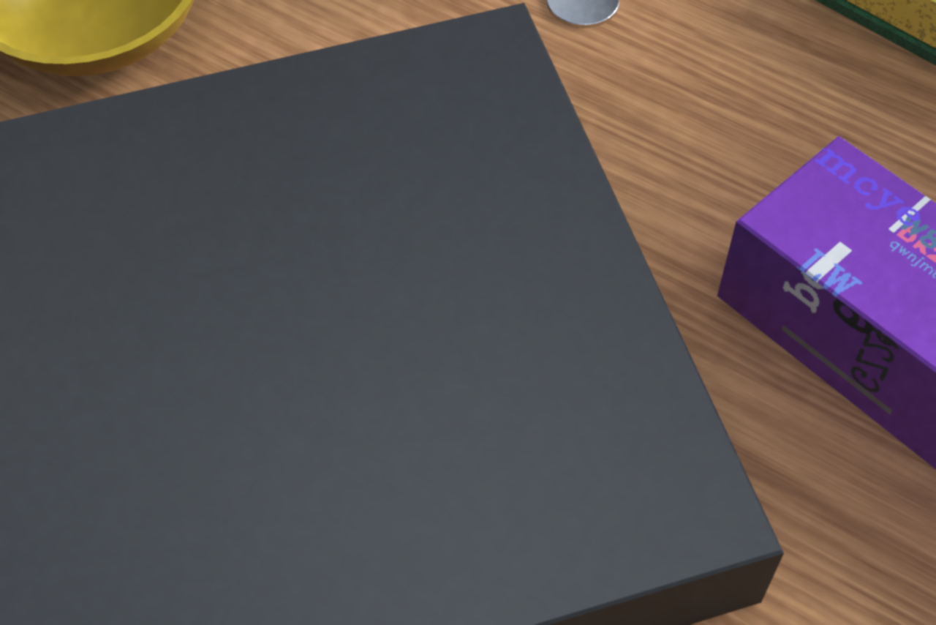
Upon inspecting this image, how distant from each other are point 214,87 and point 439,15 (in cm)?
9.9

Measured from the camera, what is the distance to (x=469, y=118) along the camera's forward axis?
40.2 cm

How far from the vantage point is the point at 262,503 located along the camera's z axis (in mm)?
333

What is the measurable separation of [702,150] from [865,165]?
67 millimetres

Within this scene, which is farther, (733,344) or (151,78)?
(151,78)

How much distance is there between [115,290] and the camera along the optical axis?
36.9 centimetres

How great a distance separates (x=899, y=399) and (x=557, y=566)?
112 millimetres

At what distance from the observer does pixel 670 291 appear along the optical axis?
1.337 ft

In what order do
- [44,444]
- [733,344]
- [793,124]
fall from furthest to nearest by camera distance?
[793,124] > [733,344] > [44,444]

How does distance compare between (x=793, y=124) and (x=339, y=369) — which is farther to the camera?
(x=793, y=124)

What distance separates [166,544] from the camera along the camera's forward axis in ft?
1.07

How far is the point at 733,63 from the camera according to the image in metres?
0.46

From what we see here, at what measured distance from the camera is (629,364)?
1.162ft

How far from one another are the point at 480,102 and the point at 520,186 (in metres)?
0.03

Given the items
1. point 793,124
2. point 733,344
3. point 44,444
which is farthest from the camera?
point 793,124

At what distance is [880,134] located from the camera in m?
0.44

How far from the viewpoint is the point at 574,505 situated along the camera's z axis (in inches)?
13.06

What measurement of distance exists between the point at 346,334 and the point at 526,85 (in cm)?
10.3

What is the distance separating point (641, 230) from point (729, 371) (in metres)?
0.06

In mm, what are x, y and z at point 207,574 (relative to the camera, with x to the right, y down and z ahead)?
(-63, 63, 323)

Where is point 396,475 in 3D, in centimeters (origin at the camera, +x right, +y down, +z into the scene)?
(-1.8, 4.1, 33.7)

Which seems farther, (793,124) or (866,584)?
(793,124)

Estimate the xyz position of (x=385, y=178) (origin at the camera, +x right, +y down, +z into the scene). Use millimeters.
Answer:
(-24, -39, 390)
